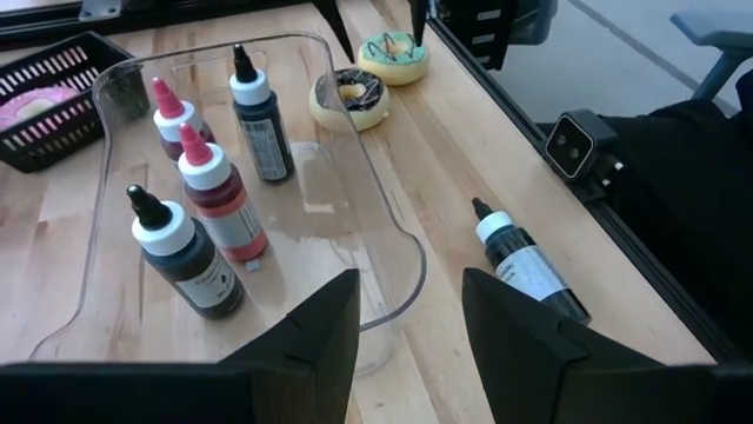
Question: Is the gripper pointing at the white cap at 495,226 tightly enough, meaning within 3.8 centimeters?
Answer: no

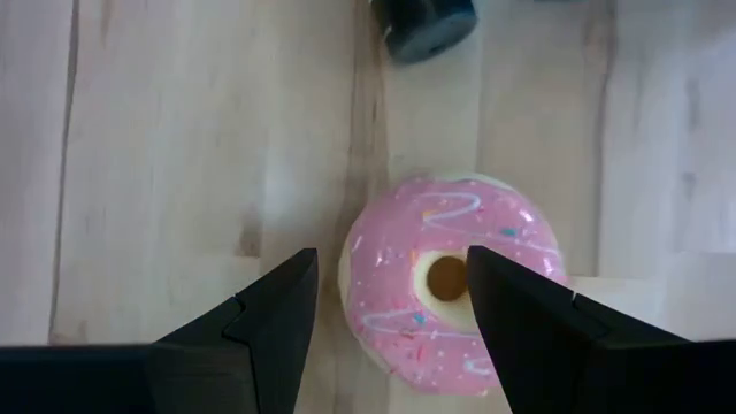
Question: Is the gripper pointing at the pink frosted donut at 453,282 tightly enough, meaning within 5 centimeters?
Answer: yes

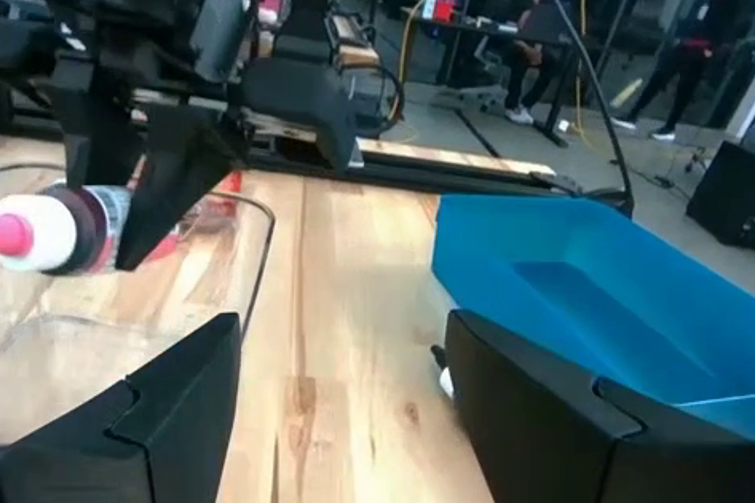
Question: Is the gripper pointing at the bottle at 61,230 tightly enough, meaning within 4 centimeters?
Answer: no

